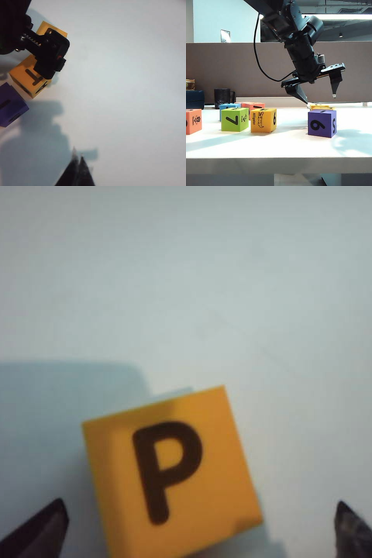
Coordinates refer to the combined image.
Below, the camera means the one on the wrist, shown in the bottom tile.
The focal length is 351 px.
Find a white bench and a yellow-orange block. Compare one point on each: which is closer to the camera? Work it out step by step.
White bench: at (328, 302), depth ≈ 20.5 cm
Yellow-orange block: at (174, 474), depth ≈ 11.6 cm
Depths: 11.6 < 20.5
Answer: yellow-orange block
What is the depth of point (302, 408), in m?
0.19
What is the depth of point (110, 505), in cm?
11.0
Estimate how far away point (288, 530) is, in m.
0.17
